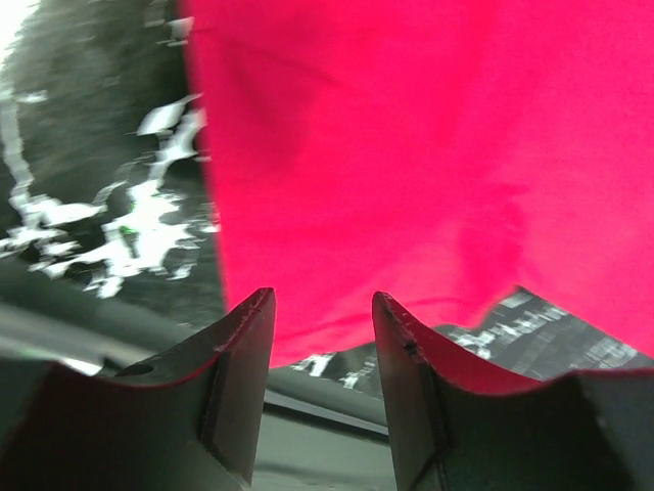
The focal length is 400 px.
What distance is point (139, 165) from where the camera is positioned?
0.504ft

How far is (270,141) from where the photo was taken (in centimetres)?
16.3

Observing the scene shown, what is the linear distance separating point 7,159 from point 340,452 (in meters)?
0.31

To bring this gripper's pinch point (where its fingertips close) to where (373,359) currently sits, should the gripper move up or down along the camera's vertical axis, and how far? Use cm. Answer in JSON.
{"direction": "down", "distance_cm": 5.7}

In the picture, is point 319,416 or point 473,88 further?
point 319,416

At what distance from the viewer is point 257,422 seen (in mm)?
122

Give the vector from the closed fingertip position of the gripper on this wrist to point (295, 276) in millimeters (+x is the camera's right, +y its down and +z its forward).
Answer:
(-15, -5, 56)

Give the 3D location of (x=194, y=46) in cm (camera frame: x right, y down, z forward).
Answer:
(-4.6, -7.0, 13.7)

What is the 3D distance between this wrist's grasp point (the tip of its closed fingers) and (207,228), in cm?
6.6

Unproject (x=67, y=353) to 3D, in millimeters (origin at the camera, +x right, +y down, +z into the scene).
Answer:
(-128, 51, 193)

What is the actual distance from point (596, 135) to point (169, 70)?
0.22 meters

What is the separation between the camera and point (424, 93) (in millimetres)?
171

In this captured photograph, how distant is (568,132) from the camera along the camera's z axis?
0.702 feet

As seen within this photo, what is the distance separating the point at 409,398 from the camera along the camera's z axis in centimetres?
9.2

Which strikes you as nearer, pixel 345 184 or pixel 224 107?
pixel 224 107

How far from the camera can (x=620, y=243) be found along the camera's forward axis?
0.29 m

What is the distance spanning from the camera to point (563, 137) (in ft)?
0.70

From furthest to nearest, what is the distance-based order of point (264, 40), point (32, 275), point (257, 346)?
point (32, 275) > point (264, 40) > point (257, 346)

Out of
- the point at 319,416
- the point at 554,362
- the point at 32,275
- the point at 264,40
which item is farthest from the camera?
the point at 554,362

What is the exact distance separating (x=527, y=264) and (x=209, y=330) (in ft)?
0.77

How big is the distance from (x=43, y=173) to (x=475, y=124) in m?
0.18

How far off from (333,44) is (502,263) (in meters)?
0.18

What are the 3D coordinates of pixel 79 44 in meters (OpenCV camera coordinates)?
(-0.081, -0.066, 0.127)

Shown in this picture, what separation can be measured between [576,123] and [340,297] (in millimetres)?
158

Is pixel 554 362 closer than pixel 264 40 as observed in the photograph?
No

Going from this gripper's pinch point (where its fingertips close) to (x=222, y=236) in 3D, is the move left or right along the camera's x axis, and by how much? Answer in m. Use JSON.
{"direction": "left", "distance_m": 0.047}

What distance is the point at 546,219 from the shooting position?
24.9 cm
